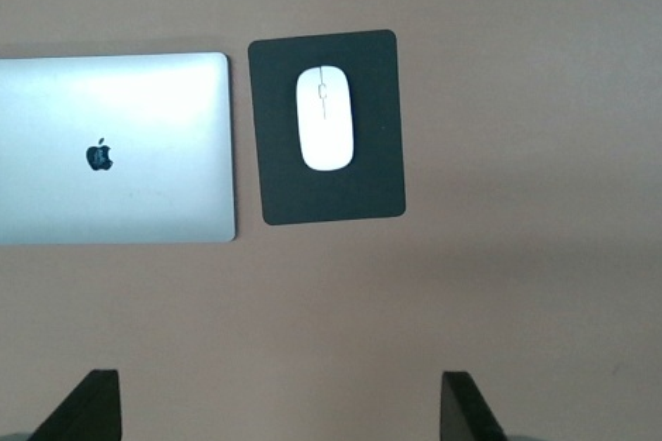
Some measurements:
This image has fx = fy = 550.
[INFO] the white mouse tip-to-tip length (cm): 11.2
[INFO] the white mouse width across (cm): 5.8
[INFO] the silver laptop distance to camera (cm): 61.7
